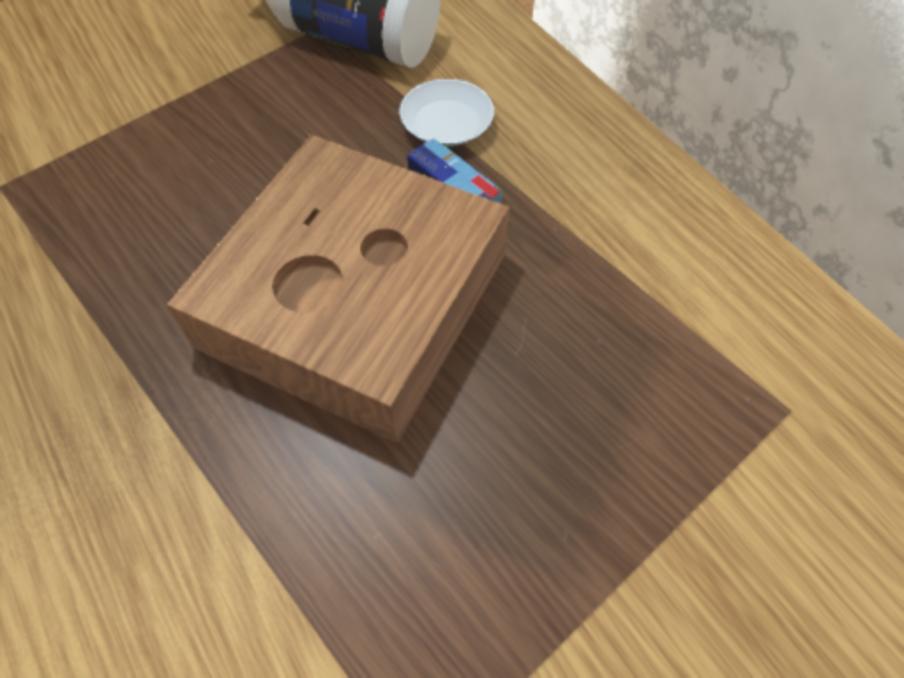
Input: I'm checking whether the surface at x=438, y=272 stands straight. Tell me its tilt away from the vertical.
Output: 90°
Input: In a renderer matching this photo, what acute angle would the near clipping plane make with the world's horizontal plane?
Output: 31°
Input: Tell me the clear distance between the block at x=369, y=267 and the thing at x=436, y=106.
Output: 2.3 inches
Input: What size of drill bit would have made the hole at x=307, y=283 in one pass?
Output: 1.6 inches
